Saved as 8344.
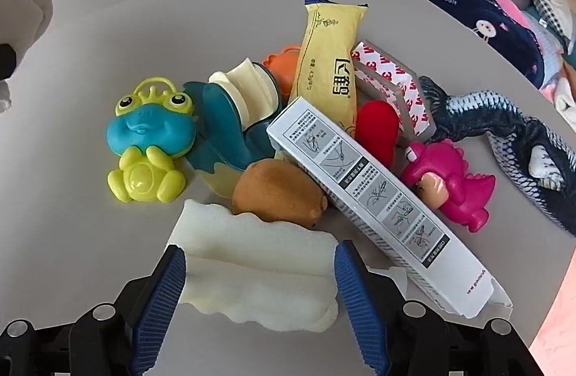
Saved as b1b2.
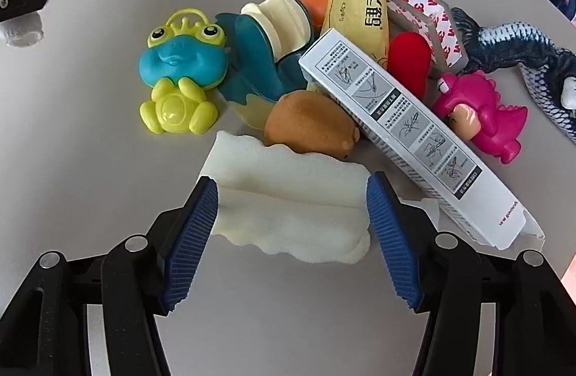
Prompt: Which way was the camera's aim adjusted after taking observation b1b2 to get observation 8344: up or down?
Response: up

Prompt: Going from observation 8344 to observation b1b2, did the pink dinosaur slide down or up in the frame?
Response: up

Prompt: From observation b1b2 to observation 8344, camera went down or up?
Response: up

